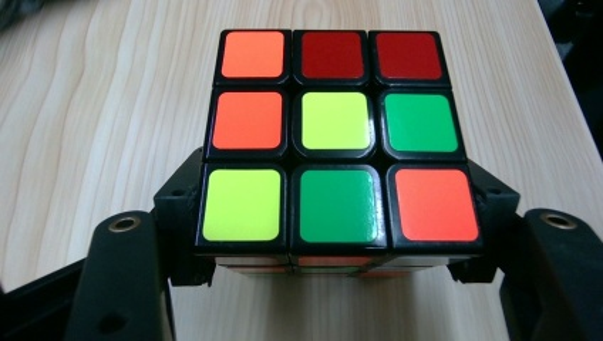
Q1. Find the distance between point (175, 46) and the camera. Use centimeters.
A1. 15.8 centimetres

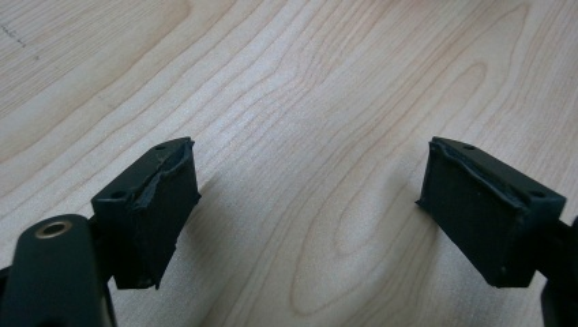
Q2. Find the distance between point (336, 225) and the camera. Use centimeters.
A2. 10.2 centimetres

